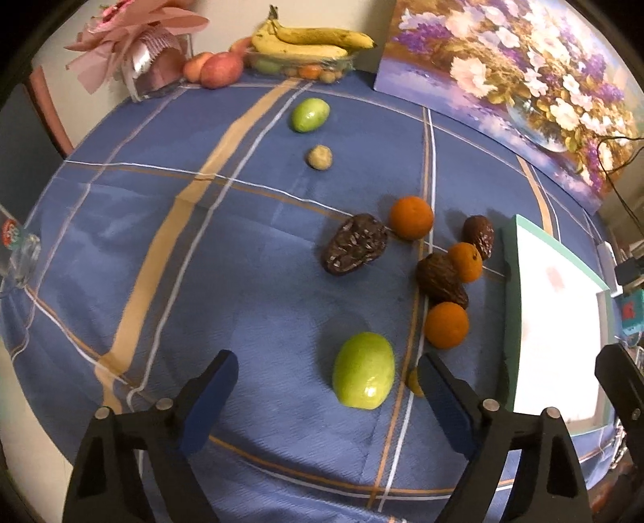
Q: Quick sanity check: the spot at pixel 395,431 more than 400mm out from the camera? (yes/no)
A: no
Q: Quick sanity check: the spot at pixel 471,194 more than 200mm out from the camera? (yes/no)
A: yes
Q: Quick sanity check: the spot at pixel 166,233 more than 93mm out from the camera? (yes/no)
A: yes
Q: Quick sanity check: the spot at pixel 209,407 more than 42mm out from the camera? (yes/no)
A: yes
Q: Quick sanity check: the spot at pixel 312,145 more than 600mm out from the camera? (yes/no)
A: no
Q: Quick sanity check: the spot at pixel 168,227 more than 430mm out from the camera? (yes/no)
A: no
